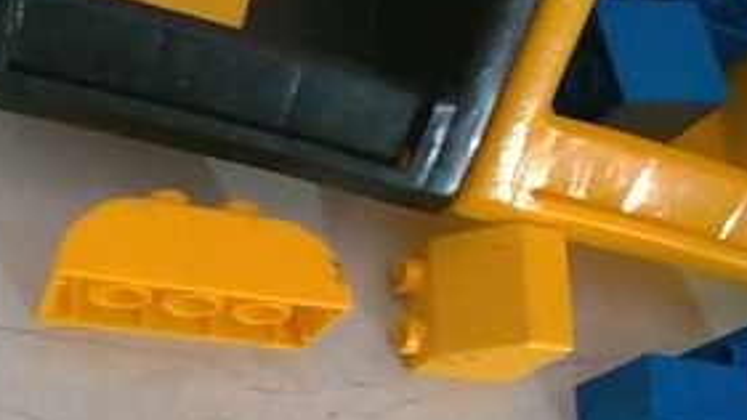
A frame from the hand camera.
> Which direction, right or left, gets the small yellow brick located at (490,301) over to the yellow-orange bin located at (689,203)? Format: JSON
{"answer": "right"}
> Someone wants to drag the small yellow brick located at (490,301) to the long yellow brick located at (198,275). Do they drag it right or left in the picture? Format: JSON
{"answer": "left"}
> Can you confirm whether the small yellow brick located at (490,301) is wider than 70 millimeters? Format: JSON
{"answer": false}
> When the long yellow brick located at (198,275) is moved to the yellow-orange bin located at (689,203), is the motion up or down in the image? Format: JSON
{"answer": "up"}
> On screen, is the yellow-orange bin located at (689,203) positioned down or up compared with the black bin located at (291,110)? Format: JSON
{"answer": "down"}
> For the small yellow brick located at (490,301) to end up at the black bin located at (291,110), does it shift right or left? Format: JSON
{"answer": "left"}
